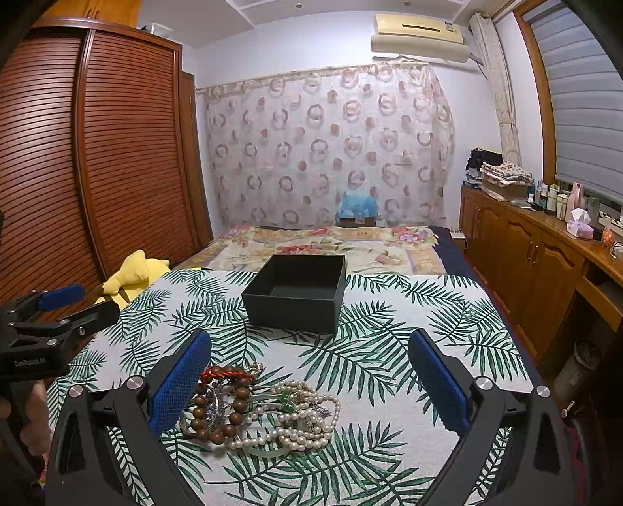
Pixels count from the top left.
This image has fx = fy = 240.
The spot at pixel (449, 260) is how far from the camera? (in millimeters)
About 1074 mm.
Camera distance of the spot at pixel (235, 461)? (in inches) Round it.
About 6 in.
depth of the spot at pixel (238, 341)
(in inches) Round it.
About 12 in.
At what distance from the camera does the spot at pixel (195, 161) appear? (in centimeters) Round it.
About 210 cm.
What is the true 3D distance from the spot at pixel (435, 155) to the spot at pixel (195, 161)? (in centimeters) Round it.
About 223 cm.
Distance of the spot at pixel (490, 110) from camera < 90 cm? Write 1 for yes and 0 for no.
0
